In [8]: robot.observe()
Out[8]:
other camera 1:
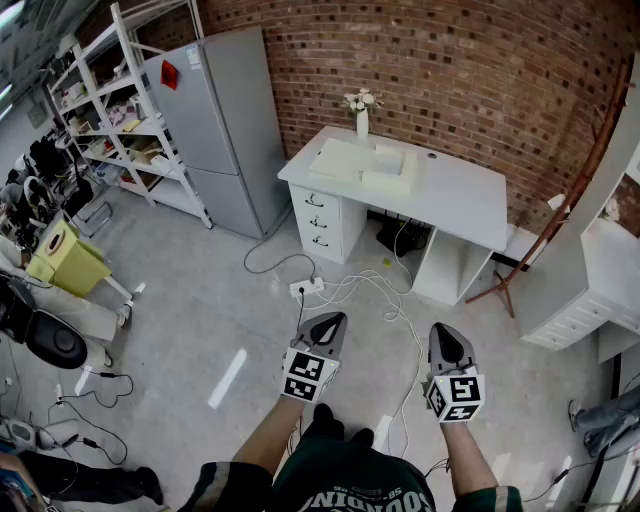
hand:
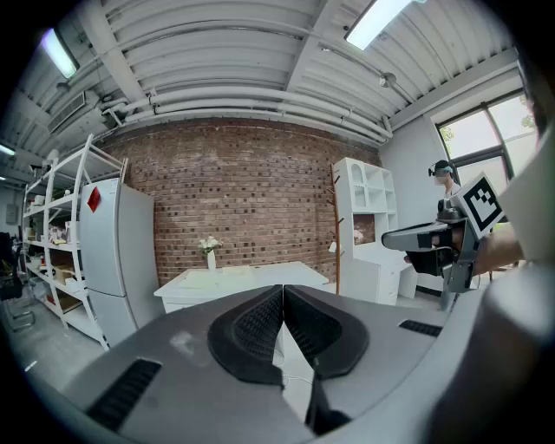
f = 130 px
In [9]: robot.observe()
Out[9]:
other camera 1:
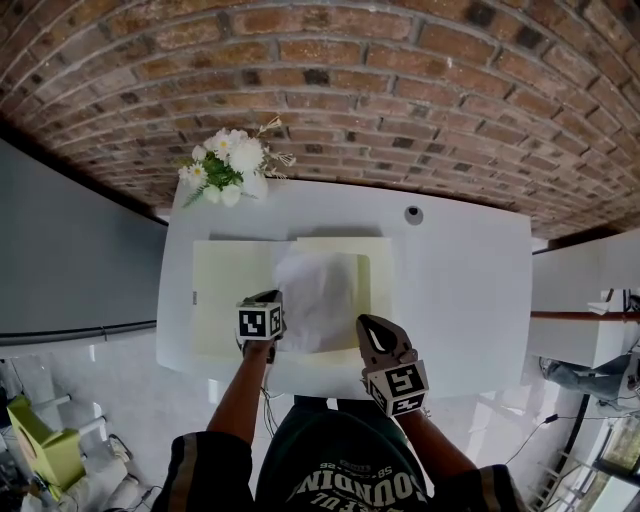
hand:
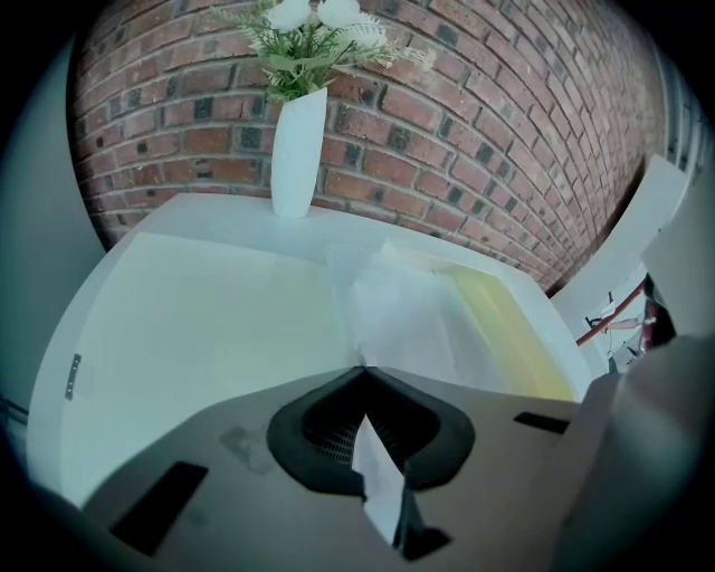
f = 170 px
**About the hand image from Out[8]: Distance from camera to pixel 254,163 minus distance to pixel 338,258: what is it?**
25 cm

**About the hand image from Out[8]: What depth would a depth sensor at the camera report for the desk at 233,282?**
88 cm

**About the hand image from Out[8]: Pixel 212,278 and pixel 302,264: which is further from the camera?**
pixel 302,264

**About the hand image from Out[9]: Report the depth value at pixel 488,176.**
30 cm

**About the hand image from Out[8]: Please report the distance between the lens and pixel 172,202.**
114 cm

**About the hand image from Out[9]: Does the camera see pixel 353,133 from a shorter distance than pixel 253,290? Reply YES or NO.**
NO

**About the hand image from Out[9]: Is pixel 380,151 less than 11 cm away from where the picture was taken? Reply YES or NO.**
NO

